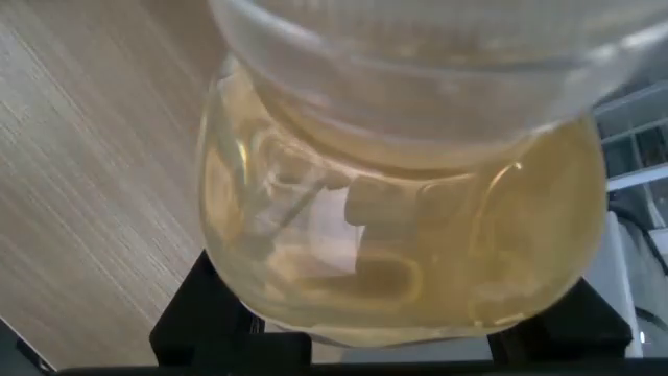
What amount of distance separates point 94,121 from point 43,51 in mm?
78

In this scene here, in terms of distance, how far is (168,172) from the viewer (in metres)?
0.359

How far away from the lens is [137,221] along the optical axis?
0.322 metres

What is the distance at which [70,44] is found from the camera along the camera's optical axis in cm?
33.9

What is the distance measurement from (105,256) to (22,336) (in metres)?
0.075

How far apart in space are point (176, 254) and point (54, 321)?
10.4cm

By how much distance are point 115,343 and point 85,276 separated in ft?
0.201

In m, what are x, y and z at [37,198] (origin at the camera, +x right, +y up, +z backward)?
(-0.245, -0.011, -0.279)

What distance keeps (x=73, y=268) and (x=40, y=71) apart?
186mm

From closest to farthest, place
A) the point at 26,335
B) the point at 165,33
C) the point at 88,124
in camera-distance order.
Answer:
the point at 26,335, the point at 88,124, the point at 165,33

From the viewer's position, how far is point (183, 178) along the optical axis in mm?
367

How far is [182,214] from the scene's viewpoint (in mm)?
353

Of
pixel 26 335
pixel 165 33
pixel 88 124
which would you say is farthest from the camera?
pixel 165 33

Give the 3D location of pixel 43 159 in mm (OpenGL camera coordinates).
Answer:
(-250, 23, -291)

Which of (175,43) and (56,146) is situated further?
(175,43)

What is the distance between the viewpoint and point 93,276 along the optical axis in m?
0.286

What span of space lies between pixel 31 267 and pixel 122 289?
0.217 feet

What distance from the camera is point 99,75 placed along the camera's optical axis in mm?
346

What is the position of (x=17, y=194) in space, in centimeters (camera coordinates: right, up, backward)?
(-25.5, -0.7, -27.1)

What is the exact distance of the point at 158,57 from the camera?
39.9 centimetres

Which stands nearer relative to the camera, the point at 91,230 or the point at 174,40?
the point at 91,230

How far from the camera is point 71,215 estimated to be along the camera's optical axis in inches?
11.42

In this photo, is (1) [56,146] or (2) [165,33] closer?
(1) [56,146]
